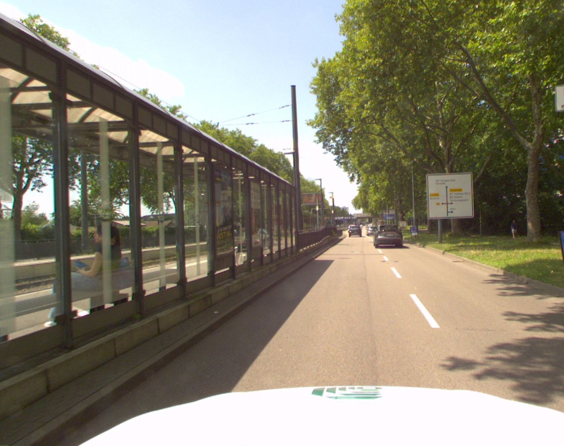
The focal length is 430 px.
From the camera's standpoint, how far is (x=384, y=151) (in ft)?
139

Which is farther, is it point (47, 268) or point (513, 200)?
point (513, 200)

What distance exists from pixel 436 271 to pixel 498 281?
116 inches

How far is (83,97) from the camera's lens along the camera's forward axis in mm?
4901

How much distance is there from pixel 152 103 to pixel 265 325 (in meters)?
3.80

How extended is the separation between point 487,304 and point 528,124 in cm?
1795

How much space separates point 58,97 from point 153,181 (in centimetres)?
4901

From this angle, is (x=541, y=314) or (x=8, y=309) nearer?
(x=8, y=309)

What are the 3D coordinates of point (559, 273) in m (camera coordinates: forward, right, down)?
(10.22, 7.16, 1.28)

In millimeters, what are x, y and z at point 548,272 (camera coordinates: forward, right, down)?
(10375, 6959, 1285)

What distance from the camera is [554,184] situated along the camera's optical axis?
48.5 metres

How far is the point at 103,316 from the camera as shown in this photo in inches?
204

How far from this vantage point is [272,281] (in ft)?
35.9

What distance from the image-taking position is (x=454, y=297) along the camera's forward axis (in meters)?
8.57

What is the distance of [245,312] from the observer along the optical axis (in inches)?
302

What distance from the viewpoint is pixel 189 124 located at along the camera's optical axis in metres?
8.75

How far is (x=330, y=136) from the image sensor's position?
1575 inches

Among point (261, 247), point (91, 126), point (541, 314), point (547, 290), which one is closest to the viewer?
point (541, 314)

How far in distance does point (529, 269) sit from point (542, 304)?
4.03 meters

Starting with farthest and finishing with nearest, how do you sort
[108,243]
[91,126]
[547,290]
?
[547,290], [91,126], [108,243]

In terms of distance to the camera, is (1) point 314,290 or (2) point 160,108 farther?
(1) point 314,290

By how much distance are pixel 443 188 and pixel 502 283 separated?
2076 cm

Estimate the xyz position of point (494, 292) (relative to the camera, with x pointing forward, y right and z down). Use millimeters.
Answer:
(8913, 4700, 1519)
